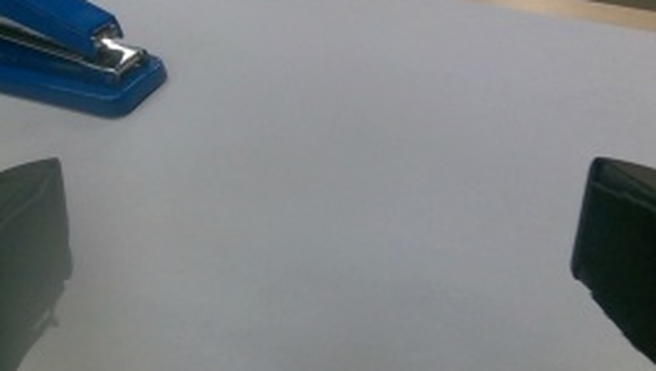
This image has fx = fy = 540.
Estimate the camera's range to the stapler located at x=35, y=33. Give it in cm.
It's 24.6cm away.
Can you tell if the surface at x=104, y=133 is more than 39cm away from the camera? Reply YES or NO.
NO
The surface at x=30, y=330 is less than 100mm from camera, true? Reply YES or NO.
YES
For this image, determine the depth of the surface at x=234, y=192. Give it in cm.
The camera is 21.6cm from the surface at x=234, y=192.
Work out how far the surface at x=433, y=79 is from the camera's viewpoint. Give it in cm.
The depth is 29.4cm.
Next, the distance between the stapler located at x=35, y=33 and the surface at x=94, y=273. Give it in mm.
I'd say 141mm.
